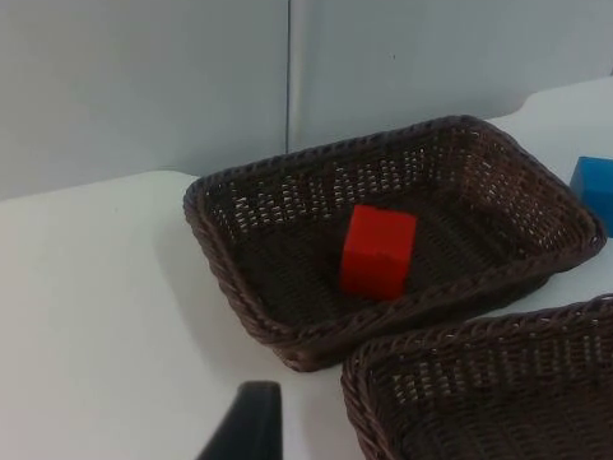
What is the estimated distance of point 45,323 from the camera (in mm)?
587

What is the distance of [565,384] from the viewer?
545 mm

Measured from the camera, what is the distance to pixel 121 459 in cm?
50.5

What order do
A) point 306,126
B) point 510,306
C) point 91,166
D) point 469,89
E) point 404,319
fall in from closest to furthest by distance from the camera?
point 404,319 < point 510,306 < point 91,166 < point 306,126 < point 469,89

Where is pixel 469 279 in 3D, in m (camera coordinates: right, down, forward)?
(0.114, 0.035, 0.548)

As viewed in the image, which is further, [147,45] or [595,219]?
[147,45]

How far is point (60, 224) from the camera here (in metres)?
0.67

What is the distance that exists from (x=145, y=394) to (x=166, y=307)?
8.1cm

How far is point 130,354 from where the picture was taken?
0.57 m

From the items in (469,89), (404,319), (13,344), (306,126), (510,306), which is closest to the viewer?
(404,319)

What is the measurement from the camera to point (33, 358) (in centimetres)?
56.1

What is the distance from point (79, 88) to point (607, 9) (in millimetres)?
547

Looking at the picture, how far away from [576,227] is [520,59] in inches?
11.15

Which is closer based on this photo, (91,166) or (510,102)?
(91,166)

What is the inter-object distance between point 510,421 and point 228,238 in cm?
25.1

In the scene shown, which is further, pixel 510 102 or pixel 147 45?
pixel 510 102

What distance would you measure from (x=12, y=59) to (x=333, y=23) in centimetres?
27.5

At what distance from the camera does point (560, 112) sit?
2.756 feet

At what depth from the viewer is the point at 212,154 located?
2.446 feet

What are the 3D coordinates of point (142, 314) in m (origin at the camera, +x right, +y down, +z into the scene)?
(-0.126, 0.064, 0.598)

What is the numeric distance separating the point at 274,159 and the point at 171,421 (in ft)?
0.74

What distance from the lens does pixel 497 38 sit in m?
0.79

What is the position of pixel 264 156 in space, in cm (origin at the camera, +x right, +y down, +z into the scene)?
(-4.2, -7.3, 77.3)
